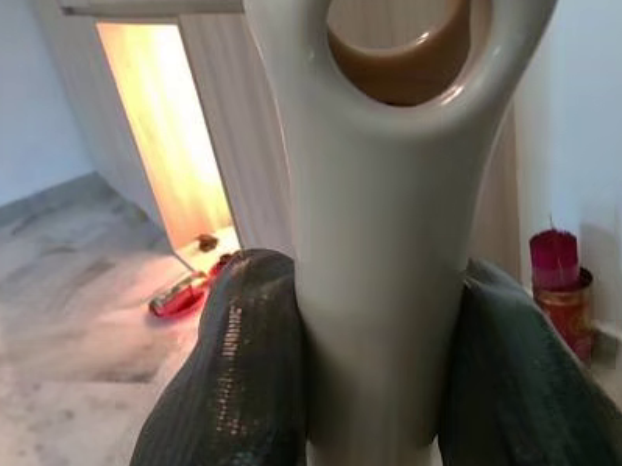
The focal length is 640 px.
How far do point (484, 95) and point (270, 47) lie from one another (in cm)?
2.1

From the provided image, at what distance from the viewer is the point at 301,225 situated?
0.072 meters

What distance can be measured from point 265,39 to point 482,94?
0.022 meters

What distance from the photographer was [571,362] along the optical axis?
0.241 ft

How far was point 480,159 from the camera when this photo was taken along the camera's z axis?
66 mm

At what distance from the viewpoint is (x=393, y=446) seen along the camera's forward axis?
0.281ft

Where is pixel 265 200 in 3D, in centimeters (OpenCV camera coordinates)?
(-7.6, -5.6, 111.2)

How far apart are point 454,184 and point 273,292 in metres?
0.026

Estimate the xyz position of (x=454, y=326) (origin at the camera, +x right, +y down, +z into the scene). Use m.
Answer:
(0.018, 0.012, 0.080)

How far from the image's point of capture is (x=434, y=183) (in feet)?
0.209

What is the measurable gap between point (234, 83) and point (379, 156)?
1.004 m

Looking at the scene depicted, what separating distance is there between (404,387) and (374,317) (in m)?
0.013

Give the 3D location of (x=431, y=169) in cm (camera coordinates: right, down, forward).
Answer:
(1.2, -0.6, 6.3)

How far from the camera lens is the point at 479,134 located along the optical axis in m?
0.063

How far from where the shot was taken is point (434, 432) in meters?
0.091

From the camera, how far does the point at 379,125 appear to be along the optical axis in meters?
0.060

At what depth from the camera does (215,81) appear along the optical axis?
3.591 ft
